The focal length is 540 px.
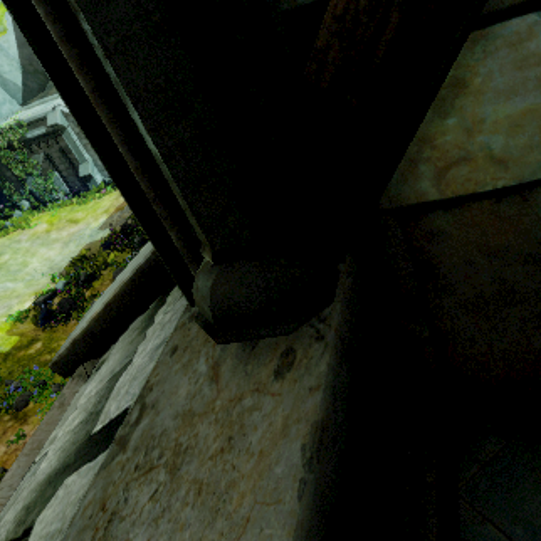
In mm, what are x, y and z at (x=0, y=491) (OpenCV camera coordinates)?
(-1454, 1205, 2984)

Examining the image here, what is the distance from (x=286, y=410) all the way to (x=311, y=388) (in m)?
0.08

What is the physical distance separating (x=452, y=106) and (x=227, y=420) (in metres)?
0.98

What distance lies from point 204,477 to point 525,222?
1.11 metres

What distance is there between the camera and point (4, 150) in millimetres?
25553

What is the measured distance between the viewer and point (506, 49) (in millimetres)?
1259

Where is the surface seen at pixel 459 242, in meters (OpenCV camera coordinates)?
(0.58, -0.08, 1.60)

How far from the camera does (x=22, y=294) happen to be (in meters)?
18.5

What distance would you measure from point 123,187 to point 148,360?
2.55 feet

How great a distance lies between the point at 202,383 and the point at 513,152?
1.05 meters

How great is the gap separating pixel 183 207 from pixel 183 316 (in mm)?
601

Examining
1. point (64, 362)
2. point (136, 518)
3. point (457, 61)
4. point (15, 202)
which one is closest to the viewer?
point (136, 518)

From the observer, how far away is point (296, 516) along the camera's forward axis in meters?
0.97

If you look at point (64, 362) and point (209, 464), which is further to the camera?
point (64, 362)

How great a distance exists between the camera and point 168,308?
261 centimetres

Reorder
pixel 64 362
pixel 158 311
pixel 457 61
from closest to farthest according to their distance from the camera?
1. pixel 457 61
2. pixel 158 311
3. pixel 64 362

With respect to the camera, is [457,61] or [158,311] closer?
[457,61]

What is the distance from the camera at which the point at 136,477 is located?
134 centimetres

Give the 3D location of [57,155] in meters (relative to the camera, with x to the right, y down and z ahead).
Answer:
(-9.66, -5.24, 25.43)

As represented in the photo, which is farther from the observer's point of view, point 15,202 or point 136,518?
point 15,202

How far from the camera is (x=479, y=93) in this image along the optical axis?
133 cm

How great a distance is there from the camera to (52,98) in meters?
26.4

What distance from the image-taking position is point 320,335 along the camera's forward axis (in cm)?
136
